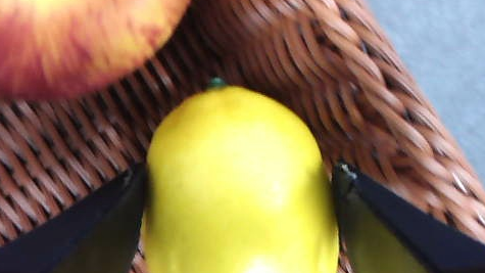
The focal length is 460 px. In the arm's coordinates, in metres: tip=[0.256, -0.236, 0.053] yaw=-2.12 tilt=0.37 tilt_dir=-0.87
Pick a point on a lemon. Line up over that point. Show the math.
Lemon: pixel (238, 210)
Spot straight below the gripper: (240, 177)
Offset right in the picture ≈ -0.003 m
Offset up in the picture ≈ -0.003 m
Picture right, in the arm's axes = (cos(yaw), sin(yaw)) = (cos(-2.12), sin(-2.12)) = (-0.522, -0.853)
Picture up, in the arm's axes = (-sin(yaw), cos(yaw)) = (0.853, -0.522)
Move = offset right × picture right + offset up × picture up = -0.003 × (-0.522, -0.853) + (-0.003) × (0.853, -0.522) = (-0.001, 0.004) m
Goal = tip + move = (0.256, -0.236) + (-0.001, 0.004) = (0.255, -0.232) m
Length of the move = √((-0.001)² + 0.004²) = 0.004 m
Already lined up (within 0.02 m)? 0.004 < 0.02, so yes
